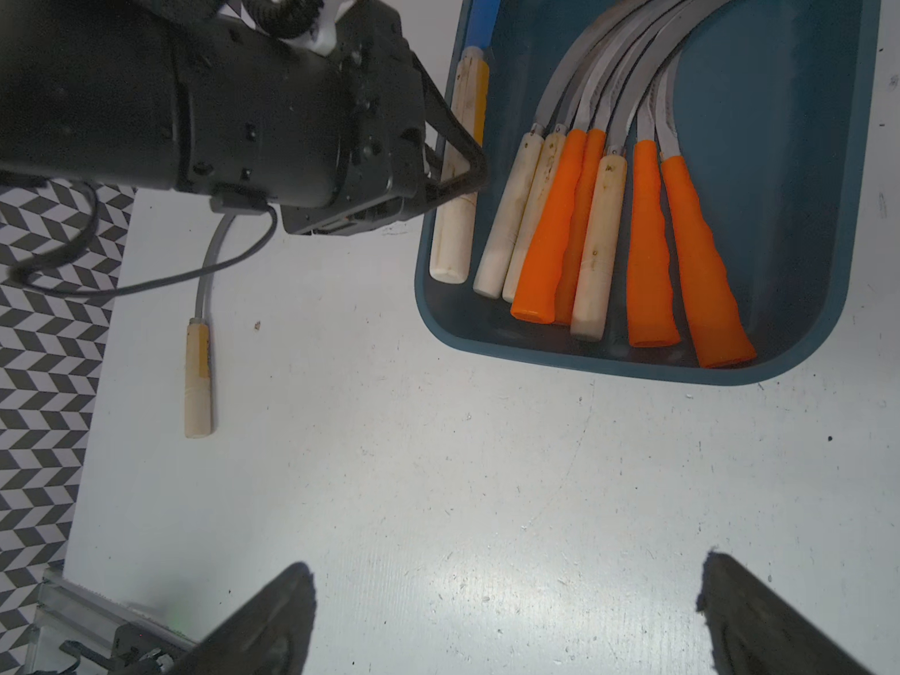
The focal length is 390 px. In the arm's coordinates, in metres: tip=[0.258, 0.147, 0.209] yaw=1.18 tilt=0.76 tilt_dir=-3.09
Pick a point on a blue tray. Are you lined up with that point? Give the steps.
Blue tray: at (778, 63)
Going straight down, the gripper lands at: (581, 488)
Offset right in the image ≈ 0.142 m
Offset up in the image ≈ 0.263 m
Image right, in the arm's axes = (cos(yaw), sin(yaw)) = (cos(1.18), sin(1.18)) = (0.381, 0.925)
Image up, in the arm's axes = (-sin(yaw), cos(yaw)) = (-0.925, 0.381)
Move = offset right × image right + offset up × image up = 0.142 × (0.381, 0.925) + 0.263 × (-0.925, 0.381) = (-0.189, 0.232) m
Goal = tip + move = (0.258, 0.147) + (-0.189, 0.232) = (0.069, 0.379) m
Length of the move = √((-0.189)² + 0.232²) = 0.299 m
Lined up (within 0.02 m)? 0.299 ≥ 0.02, so no
